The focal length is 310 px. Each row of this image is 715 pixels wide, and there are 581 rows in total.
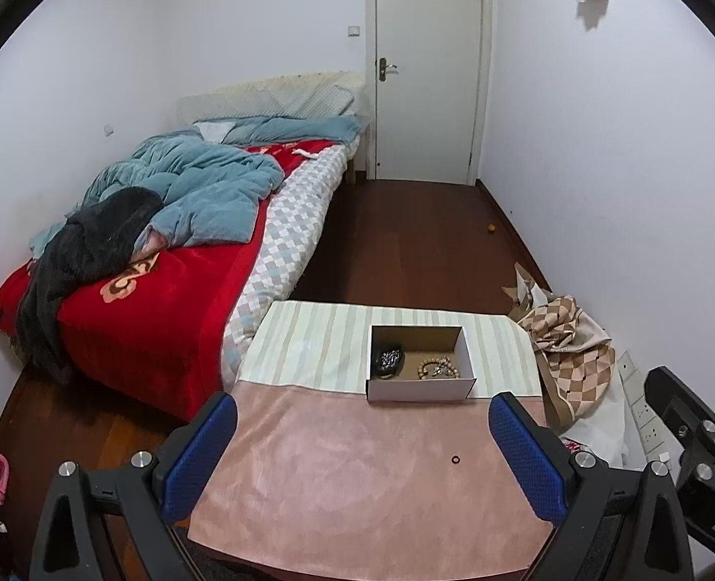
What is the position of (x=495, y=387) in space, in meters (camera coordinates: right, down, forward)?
(0.258, 0.180, 0.513)

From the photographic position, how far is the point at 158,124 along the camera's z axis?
1946 millimetres

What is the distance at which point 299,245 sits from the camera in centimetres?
88.0

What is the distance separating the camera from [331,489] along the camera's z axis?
1.262 feet

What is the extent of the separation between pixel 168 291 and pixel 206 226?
0.243m

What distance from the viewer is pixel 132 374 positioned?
24.78 inches

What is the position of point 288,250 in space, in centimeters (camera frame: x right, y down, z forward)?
(-19.3, -11.4, 84.1)

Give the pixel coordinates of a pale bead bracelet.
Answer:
(439, 368)

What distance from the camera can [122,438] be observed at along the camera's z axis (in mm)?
771

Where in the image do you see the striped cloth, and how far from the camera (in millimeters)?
(309, 345), 598 millimeters

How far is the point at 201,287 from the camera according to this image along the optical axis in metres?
0.647

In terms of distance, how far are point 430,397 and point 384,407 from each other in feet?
0.267

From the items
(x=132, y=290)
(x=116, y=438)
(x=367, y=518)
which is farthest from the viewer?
(x=116, y=438)

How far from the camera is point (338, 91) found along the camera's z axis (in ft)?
6.138

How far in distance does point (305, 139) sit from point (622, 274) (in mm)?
1771

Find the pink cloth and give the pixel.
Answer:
(349,466)

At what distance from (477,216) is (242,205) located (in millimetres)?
1640

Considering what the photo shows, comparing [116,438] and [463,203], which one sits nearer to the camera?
[116,438]

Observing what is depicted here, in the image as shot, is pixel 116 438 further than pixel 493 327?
Yes

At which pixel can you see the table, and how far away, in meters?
[309, 506], 0.362 meters

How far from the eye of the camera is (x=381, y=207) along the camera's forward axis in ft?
6.708
